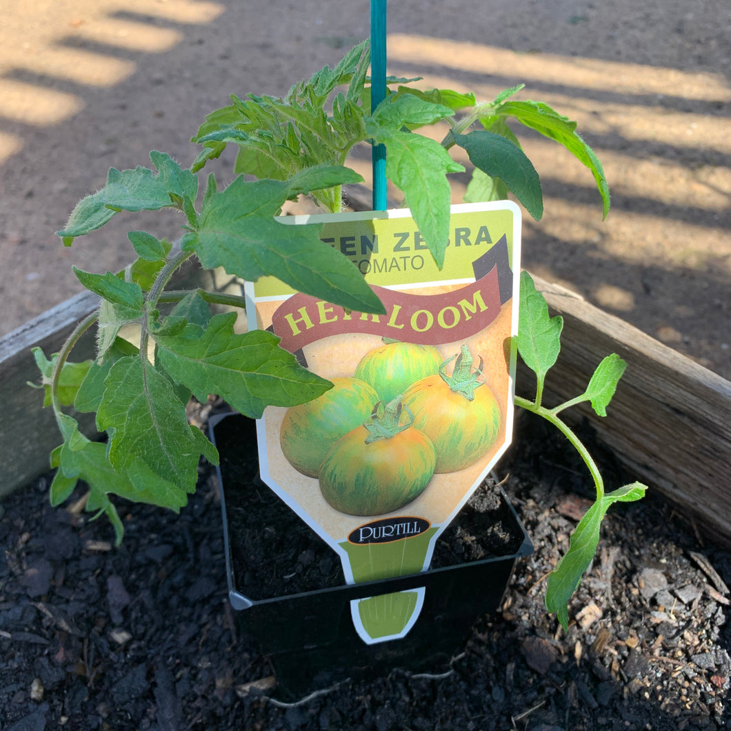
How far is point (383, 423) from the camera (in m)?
0.265
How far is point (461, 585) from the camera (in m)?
0.305
